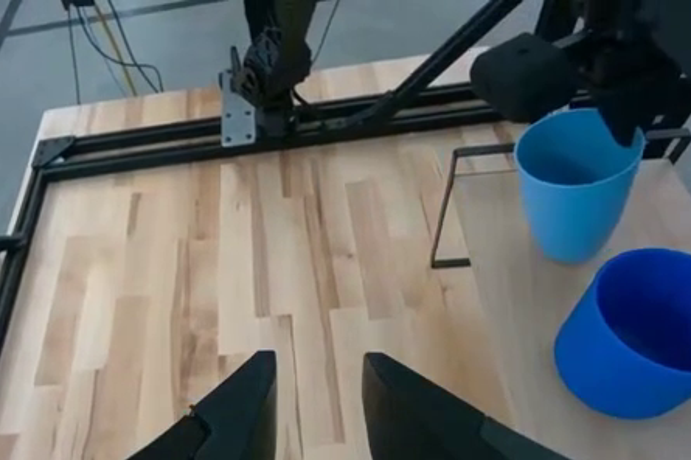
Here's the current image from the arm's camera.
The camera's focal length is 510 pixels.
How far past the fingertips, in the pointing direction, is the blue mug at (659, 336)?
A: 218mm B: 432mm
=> A
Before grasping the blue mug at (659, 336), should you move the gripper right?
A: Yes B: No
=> A
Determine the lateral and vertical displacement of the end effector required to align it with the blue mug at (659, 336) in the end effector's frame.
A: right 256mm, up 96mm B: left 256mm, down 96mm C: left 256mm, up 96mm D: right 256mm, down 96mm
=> D
